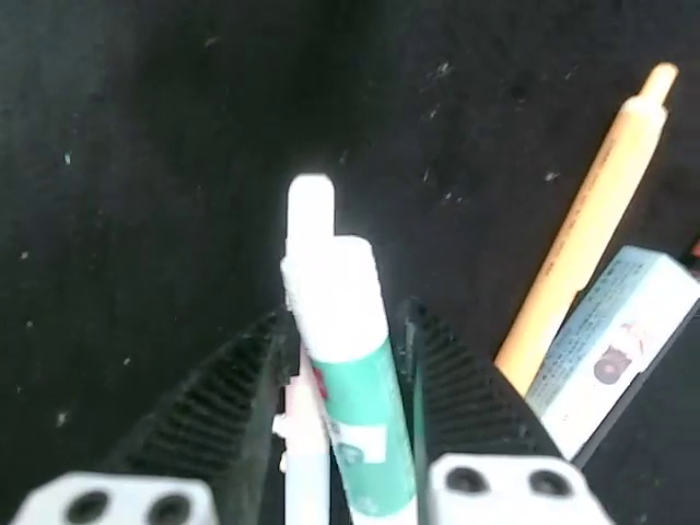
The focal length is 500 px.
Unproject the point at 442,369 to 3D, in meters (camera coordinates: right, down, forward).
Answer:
(0.021, 0.024, 0.105)

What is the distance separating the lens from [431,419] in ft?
0.301

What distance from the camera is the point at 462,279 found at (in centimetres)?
13.9

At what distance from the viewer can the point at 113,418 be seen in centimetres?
13.6

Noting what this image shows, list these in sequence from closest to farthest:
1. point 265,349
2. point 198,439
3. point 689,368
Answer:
1. point 198,439
2. point 265,349
3. point 689,368

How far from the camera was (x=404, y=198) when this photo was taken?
133 mm

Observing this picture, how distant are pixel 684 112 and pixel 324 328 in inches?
4.56

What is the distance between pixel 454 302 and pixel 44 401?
4.50 inches

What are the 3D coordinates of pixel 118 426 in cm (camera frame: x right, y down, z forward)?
(-6.2, 4.6, 13.6)

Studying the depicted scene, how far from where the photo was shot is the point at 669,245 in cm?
14.4

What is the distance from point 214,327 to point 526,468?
0.086m

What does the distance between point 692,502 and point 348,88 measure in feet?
0.562

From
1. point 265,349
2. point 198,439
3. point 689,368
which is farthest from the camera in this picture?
point 689,368

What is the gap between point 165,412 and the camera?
93mm

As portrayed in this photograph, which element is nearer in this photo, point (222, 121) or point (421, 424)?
point (421, 424)

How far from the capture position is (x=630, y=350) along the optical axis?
0.132m

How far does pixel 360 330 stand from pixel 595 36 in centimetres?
9.9

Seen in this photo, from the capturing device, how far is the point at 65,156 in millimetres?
122

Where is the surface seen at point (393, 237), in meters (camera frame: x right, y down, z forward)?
(0.013, -0.005, 0.135)

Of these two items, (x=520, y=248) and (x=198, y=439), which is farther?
(x=520, y=248)

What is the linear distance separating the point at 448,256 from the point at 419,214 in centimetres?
1.5

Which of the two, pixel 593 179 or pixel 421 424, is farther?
pixel 593 179

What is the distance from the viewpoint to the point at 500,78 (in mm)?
130
